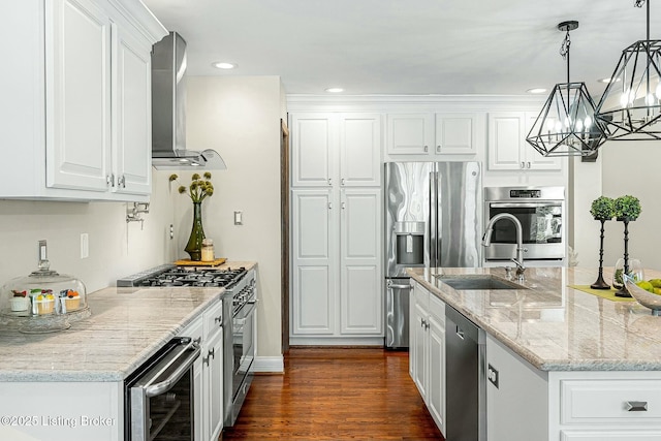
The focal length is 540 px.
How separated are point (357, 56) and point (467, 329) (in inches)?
90.9

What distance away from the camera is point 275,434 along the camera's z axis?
3184 millimetres

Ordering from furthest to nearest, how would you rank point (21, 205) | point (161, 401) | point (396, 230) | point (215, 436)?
point (396, 230), point (215, 436), point (21, 205), point (161, 401)

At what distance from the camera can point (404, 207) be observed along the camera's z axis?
5066 millimetres

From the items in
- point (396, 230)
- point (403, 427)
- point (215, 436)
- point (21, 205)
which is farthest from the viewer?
point (396, 230)

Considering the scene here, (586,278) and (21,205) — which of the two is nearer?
(21,205)

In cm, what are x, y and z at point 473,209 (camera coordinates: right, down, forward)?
(135, -11, 508)

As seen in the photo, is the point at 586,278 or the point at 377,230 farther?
the point at 377,230

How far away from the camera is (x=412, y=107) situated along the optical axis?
5219 millimetres

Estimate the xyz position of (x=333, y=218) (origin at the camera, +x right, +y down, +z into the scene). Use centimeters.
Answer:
(2, -2, 519)

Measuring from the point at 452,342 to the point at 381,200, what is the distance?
2712 mm

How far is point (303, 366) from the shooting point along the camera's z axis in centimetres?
461

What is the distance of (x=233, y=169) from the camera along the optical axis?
4.38m

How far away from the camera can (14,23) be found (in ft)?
5.40

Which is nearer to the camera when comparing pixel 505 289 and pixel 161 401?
pixel 161 401

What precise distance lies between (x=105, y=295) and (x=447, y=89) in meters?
3.54

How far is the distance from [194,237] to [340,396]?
1604 millimetres

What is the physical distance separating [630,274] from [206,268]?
265cm

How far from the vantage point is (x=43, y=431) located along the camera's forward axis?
1.45 meters

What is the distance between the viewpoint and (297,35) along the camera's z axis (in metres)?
3.41

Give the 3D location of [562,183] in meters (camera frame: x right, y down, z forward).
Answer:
(2.27, -0.36, 5.26)

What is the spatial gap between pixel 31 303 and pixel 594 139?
108 inches

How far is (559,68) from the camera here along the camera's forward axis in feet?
13.8
